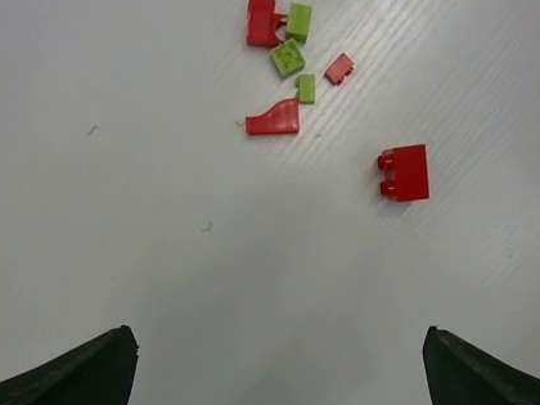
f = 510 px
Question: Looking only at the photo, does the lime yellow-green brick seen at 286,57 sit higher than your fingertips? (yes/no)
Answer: Yes.

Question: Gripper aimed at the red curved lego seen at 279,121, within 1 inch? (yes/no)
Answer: no

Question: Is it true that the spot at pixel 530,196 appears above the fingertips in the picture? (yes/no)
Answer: Yes.

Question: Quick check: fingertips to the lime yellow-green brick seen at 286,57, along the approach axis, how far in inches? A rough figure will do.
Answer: For the fingertips to be even with the lime yellow-green brick seen at 286,57, the arm must advance 8 inches.

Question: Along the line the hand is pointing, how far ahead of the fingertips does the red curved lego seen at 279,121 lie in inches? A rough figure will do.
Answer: Depth-wise, along the approach, the red curved lego seen at 279,121 lies in front of the fingers by 7 inches.

